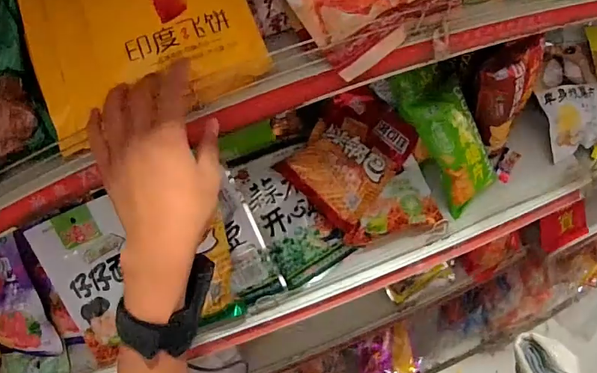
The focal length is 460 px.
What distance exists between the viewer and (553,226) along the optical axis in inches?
34.59

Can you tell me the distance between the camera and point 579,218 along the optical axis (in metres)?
0.891

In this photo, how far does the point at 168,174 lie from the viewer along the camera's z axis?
0.304 metres

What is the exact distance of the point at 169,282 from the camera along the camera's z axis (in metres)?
0.295

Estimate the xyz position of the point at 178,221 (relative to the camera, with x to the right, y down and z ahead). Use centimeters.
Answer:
(-8.0, 2.3, 29.9)

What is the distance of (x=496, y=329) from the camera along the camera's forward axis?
1.155 meters

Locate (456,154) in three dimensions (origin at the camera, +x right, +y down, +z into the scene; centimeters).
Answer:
(21.5, -4.5, 60.6)

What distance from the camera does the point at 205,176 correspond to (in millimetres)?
323

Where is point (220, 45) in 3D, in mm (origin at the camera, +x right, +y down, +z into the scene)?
(-67, -122, 381)

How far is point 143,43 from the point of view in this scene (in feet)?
1.208

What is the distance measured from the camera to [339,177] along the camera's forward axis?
2.076ft

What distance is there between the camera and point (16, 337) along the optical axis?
0.546m
